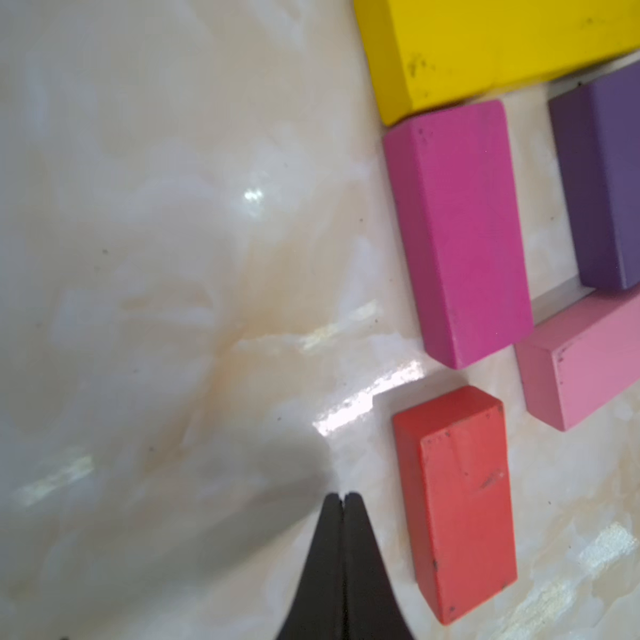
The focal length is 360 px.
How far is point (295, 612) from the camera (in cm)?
6.0
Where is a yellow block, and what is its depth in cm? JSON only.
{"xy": [447, 49], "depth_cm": 7.9}
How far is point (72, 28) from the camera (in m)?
0.068
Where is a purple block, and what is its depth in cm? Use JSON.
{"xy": [607, 116], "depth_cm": 10.1}
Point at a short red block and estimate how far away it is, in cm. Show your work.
Position in the image: (451, 434)
Opposite edges: (406, 512), (510, 497)
Size in pixels = √((510 - 406)² + (512 - 497)²) = 105 px
True size ≈ 3.1 cm
Distance = focal length × true size / size in pixels = 360 × 3.1 / 105 = 10.6 cm
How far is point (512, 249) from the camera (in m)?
0.095
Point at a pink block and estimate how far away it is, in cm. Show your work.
Position in the image: (590, 352)
Opposite edges: (574, 305), (630, 384)
Size in pixels = √((630 - 574)² + (384 - 305)²) = 97 px
True size ≈ 3.2 cm
Distance = focal length × true size / size in pixels = 360 × 3.2 / 97 = 11.9 cm
